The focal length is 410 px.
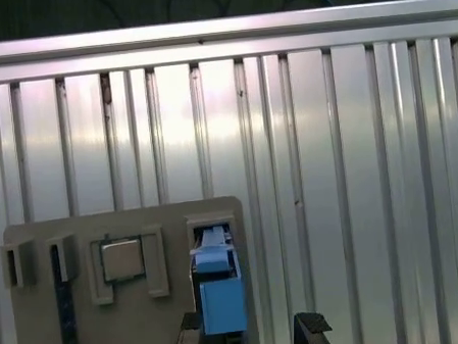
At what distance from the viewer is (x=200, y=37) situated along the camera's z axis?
362mm

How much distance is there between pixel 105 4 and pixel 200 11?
281mm

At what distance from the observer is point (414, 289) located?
363 mm

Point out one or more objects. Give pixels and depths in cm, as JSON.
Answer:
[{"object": "holder", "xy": [44, 231], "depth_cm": 34.4}, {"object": "disk", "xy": [221, 302], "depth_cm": 19.9}, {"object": "chip", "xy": [121, 258], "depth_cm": 33.7}]

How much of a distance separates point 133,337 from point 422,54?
0.360 metres

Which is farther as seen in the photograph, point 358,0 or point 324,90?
point 358,0

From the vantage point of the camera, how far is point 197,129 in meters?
0.361

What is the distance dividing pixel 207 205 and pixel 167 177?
1.71 inches

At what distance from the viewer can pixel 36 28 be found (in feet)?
3.888

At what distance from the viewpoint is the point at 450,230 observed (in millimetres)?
365

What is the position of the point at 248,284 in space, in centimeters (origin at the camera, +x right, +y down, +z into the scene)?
(1.7, 9.7, 35.1)

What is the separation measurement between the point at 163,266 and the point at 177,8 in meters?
1.026

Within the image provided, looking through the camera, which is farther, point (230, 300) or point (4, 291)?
point (4, 291)

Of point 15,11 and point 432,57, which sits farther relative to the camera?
point 15,11

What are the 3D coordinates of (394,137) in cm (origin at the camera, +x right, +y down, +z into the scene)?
(14.9, -3.1, 36.5)

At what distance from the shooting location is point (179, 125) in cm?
35.8

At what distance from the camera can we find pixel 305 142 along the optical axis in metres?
0.362

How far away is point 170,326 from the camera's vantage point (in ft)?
1.139
